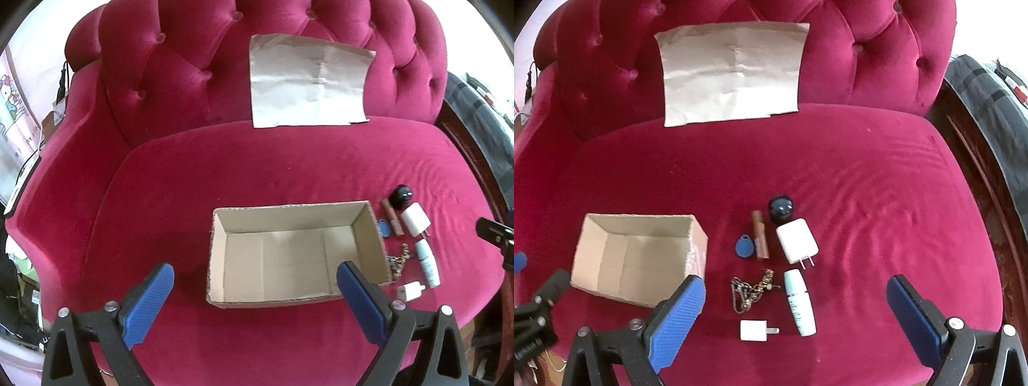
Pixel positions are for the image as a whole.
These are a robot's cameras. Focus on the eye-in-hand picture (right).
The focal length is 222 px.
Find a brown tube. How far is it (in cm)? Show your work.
Pixel: (759, 236)
Edge pixels: (757, 210), (763, 259)
Size in the image = sqrt((763 - 757)^2 + (259 - 210)^2) = 49 px
True size: about 7.3 cm
Distance = focal length * true size / size in the image = 222 * 7.3 / 49 = 33.1 cm
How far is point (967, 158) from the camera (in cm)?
58.9
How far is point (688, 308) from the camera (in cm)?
8.9
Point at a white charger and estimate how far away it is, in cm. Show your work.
Pixel: (797, 245)
Edge pixels: (789, 222), (804, 259)
Size in the image = sqrt((804 - 789)^2 + (259 - 222)^2) = 40 px
True size: about 5.6 cm
Distance = focal length * true size / size in the image = 222 * 5.6 / 40 = 31.1 cm
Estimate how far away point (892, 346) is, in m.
0.26
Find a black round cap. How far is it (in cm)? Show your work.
Pixel: (780, 207)
Edge pixels: (776, 196), (785, 222)
Size in the image = sqrt((785 - 776)^2 + (222 - 196)^2) = 28 px
True size: about 3.9 cm
Distance = focal length * true size / size in the image = 222 * 3.9 / 28 = 30.9 cm
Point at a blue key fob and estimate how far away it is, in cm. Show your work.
Pixel: (743, 247)
Edge pixels: (738, 256), (752, 239)
Size in the image = sqrt((752 - 738)^2 + (256 - 239)^2) = 22 px
True size: about 3.2 cm
Distance = focal length * true size / size in the image = 222 * 3.2 / 22 = 32.3 cm
